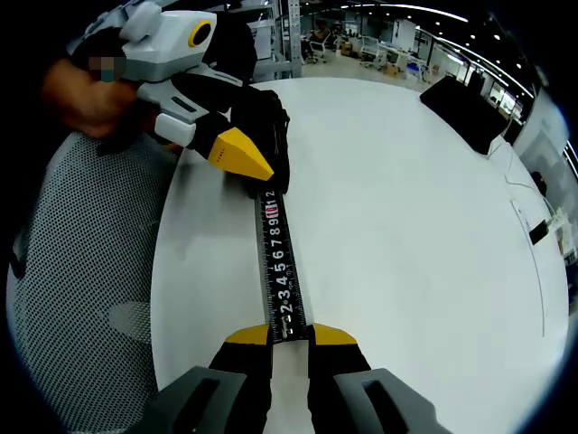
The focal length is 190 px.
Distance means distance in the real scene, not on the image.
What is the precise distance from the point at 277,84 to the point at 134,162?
385mm

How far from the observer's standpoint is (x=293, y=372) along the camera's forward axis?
111 millimetres

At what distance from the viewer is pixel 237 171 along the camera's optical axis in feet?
0.461

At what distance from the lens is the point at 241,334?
0.085 meters

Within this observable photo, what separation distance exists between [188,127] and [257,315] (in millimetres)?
149

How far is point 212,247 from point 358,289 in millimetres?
131

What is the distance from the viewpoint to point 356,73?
7.351ft

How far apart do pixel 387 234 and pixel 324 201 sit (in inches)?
2.69

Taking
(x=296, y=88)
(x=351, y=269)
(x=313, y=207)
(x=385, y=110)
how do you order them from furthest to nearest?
(x=296, y=88) > (x=385, y=110) > (x=313, y=207) > (x=351, y=269)

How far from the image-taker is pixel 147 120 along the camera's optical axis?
10.6 cm

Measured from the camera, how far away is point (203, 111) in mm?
118

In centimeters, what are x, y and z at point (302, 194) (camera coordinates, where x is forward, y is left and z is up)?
(18.7, -1.2, 3.3)

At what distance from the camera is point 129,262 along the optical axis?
0.156 meters

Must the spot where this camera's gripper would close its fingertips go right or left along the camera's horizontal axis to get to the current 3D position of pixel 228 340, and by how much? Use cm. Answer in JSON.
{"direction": "left", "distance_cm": 3.4}

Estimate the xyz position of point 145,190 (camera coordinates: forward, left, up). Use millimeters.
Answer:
(197, 192, 51)

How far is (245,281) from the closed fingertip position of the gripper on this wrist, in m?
0.050

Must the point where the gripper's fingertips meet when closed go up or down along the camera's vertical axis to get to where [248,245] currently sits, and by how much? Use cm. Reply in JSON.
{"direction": "up", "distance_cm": 4.7}

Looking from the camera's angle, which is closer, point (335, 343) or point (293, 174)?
point (335, 343)

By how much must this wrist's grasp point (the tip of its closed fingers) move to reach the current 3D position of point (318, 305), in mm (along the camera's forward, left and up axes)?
(10, -17, 4)

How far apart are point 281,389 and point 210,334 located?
0.070m

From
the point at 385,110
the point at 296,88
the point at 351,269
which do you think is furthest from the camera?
the point at 296,88

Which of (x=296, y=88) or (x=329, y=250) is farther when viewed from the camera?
(x=296, y=88)

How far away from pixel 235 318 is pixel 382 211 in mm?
164

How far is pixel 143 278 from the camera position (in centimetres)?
16.6

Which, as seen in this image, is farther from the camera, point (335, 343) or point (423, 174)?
point (423, 174)

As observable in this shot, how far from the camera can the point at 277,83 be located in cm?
38.8

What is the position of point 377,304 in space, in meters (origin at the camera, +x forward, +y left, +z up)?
(0.132, -0.068, -0.060)
